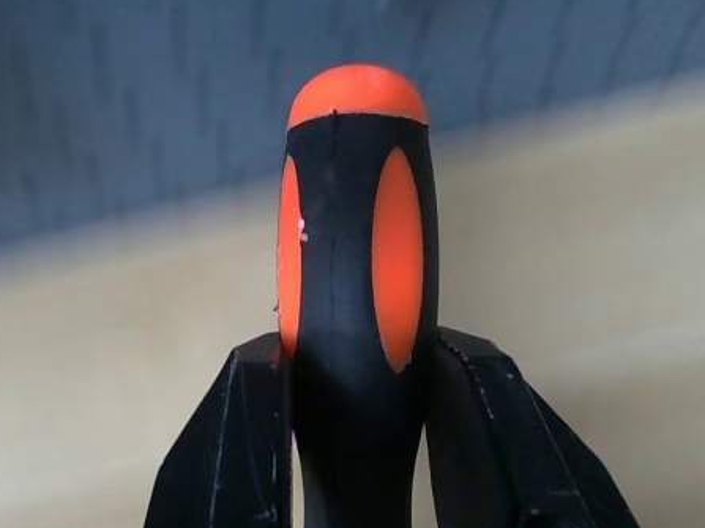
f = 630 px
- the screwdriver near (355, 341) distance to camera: 88 mm
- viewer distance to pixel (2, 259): 256 mm
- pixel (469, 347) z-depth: 90 mm
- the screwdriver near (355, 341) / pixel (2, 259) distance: 226 mm
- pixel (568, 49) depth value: 236 mm
